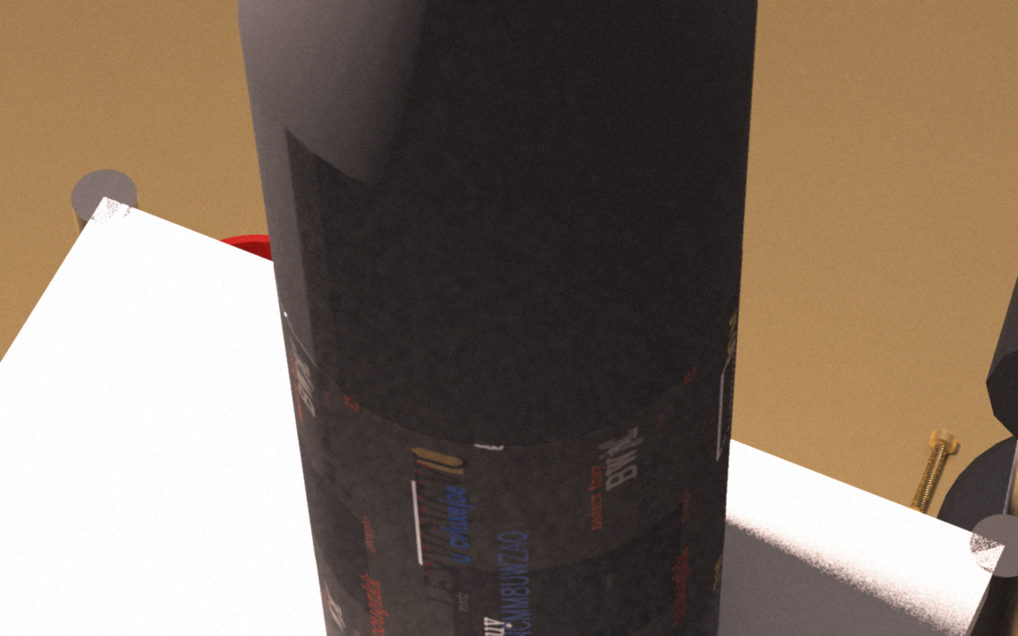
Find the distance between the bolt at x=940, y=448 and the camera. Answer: 128.3 cm or so.
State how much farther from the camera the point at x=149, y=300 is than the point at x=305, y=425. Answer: The point at x=149, y=300 is 15.7 cm farther back.
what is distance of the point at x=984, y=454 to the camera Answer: The point at x=984, y=454 sits about 125.2 cm away.
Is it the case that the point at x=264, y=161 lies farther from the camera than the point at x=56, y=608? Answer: No.
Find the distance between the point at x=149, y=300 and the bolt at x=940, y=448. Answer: About 49.5 cm apart.
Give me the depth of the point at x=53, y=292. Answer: Its depth is about 85.4 cm.
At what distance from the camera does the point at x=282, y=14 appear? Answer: About 59.2 cm from the camera.
